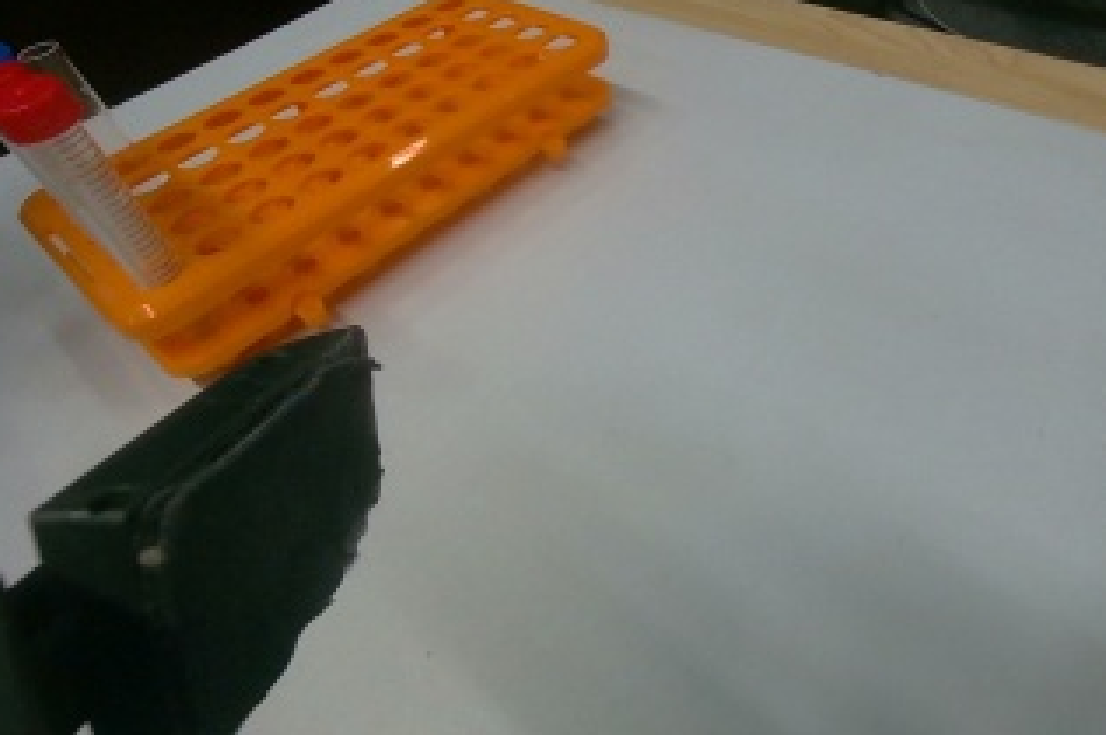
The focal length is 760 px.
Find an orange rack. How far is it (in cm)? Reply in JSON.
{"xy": [327, 166], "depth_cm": 31.2}
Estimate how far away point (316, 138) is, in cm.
32.7
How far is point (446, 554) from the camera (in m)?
0.237
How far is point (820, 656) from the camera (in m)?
0.204
